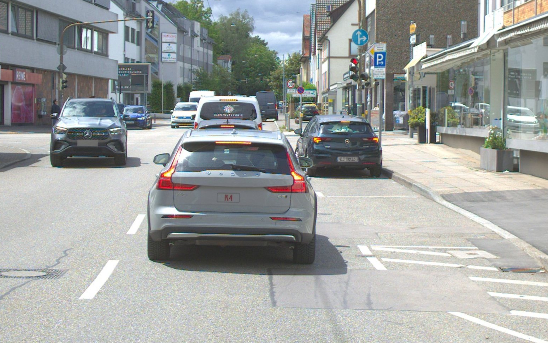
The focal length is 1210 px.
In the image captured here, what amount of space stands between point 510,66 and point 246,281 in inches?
925

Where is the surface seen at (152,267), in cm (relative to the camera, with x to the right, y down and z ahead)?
(-129, 101, 1291)

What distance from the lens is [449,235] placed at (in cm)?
1703

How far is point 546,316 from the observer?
408 inches

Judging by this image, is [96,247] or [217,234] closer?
[217,234]

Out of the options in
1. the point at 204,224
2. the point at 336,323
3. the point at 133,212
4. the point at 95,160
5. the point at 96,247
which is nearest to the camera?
the point at 336,323

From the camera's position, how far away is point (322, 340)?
28.8ft

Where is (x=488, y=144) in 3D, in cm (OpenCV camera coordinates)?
(595, -74, 3352)

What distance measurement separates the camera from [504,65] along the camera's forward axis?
3408 cm

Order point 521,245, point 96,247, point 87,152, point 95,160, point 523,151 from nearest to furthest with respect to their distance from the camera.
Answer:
point 96,247, point 521,245, point 523,151, point 87,152, point 95,160

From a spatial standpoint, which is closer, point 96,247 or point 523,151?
point 96,247

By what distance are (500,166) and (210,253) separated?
15.9 m

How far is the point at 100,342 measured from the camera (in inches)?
335

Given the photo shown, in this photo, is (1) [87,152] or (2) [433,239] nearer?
(2) [433,239]

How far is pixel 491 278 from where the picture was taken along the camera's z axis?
12709 mm

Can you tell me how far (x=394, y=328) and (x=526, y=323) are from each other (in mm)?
1217

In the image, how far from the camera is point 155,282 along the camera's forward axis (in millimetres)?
11754

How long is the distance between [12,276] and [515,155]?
18117 mm

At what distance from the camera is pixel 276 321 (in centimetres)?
961

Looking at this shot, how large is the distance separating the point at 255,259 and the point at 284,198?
5.12 ft

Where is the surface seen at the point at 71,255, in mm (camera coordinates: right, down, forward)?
(-2312, 949, 13834)

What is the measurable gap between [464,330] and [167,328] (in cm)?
232

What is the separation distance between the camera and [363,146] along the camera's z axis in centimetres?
2845
